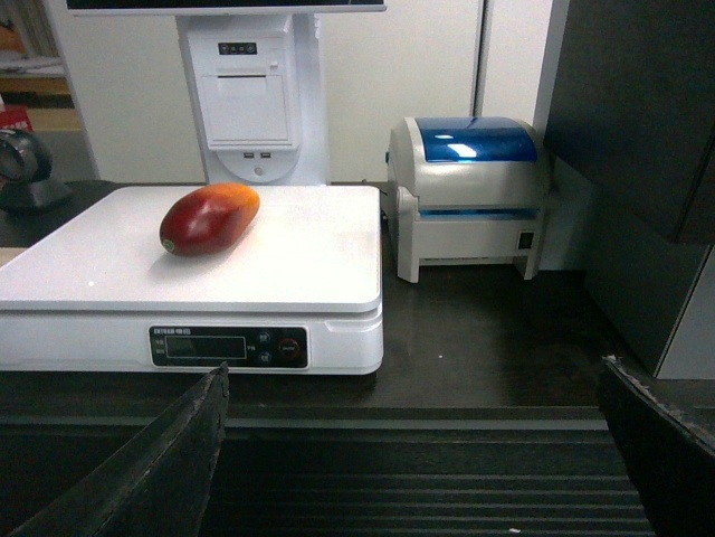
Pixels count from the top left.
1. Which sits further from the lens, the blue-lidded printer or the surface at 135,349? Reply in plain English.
I'd go with the blue-lidded printer.
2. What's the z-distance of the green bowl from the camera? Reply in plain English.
There isn't a green bowl in this view.
